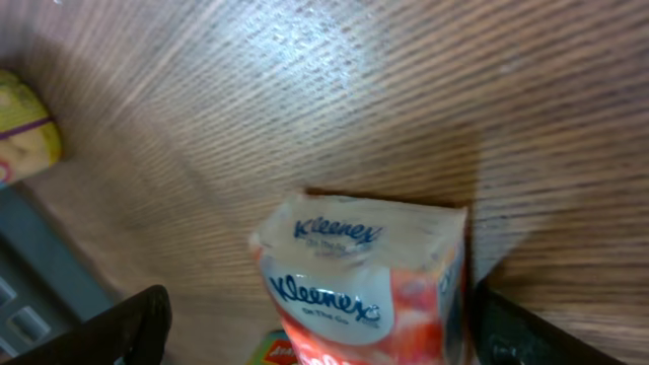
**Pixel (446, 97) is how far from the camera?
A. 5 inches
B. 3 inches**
B. 3 inches

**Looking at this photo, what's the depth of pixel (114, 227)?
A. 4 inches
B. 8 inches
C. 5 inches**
B. 8 inches

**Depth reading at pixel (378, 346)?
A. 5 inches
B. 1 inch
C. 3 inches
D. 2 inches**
C. 3 inches

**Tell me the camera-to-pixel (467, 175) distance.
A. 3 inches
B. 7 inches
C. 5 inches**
A. 3 inches

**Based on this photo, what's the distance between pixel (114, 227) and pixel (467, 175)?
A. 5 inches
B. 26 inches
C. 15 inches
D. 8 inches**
D. 8 inches

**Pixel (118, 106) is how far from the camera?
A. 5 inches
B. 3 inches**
A. 5 inches

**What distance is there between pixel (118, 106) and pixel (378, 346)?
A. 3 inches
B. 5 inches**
B. 5 inches

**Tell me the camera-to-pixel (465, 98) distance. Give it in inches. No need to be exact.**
3 inches.

